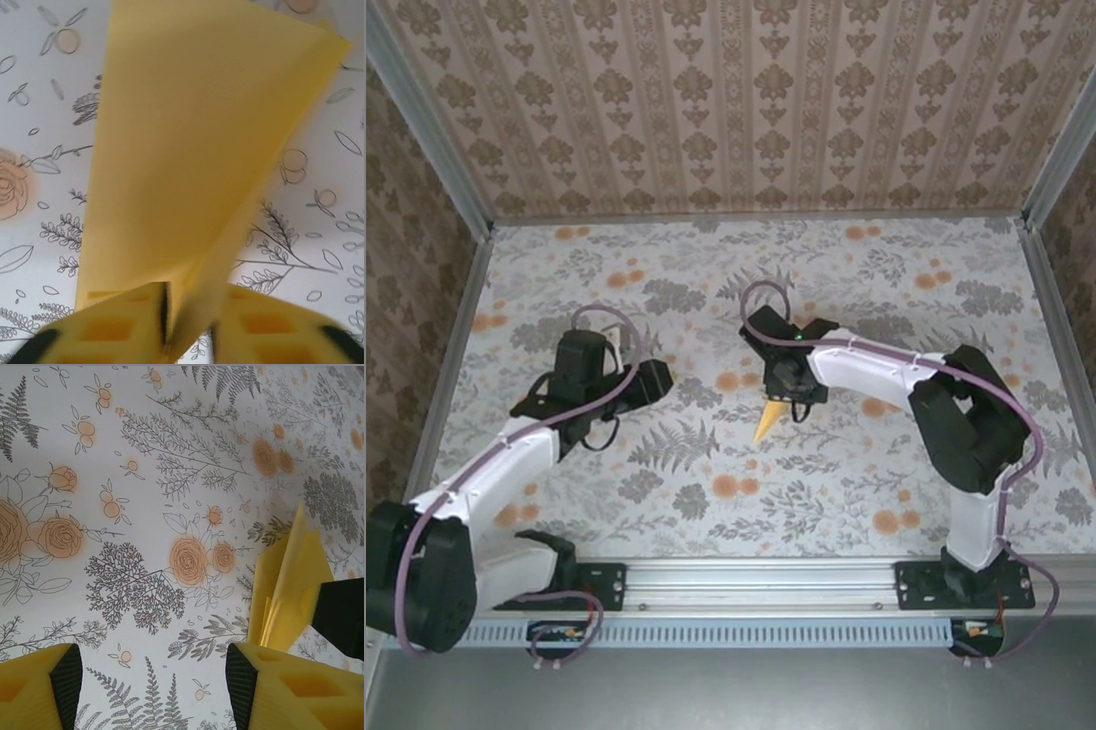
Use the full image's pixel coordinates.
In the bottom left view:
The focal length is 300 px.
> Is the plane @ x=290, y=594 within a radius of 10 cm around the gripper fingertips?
no
